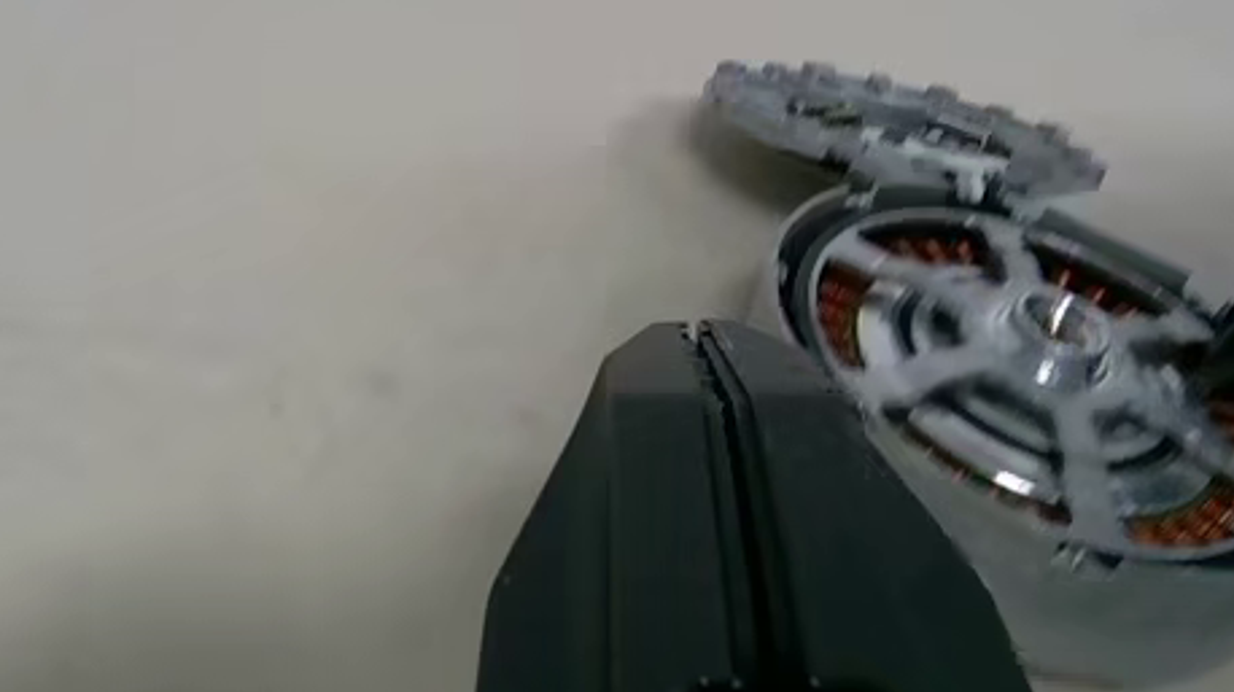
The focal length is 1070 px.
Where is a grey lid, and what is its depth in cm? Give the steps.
Position in the image: (885, 130)
Opposite edges: (703, 96), (1103, 172)
Apparent size = √((1103 − 703)² + (172 − 96)²) = 407 px
Physical size ≈ 9.1 cm
Depth = focal length × physical size ÷ apparent size = 1070 × 9.1 ÷ 407 = 23.9 cm
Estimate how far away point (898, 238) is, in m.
0.20
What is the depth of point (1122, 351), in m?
0.18
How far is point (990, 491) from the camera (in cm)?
14.6
